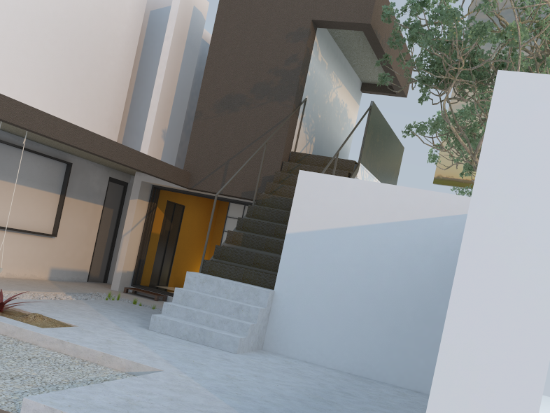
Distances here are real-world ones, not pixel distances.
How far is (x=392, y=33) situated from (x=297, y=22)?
155 centimetres

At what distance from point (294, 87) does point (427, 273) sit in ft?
14.6

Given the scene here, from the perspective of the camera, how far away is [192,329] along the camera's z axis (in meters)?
6.98

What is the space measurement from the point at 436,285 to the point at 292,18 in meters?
5.51

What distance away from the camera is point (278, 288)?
748 centimetres

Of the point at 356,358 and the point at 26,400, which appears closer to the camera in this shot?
the point at 26,400

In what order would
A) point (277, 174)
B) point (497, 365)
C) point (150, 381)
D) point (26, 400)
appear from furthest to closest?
point (277, 174), point (150, 381), point (26, 400), point (497, 365)

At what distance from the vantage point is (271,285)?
7.72 meters

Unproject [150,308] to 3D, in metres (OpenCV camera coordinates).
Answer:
(-2.00, 1.64, 9.93)

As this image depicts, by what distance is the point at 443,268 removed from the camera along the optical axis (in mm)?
6822

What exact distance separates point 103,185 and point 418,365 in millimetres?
7197

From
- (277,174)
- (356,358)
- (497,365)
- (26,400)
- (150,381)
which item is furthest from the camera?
(277,174)

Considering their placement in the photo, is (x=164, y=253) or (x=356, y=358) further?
(x=164, y=253)

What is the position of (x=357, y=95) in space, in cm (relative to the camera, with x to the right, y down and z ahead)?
(175, -234, 1330)

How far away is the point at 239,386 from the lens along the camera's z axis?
5.16 metres

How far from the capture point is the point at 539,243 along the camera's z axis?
2.80m

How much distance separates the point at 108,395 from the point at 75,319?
117 inches

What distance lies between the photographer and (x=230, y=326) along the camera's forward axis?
7.04 m

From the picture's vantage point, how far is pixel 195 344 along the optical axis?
6.82m

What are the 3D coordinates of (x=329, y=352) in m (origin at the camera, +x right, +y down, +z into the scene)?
(0.64, 1.71, 7.14)

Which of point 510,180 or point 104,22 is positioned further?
point 104,22

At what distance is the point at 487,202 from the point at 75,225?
9.38m

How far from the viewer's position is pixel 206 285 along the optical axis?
7660 mm
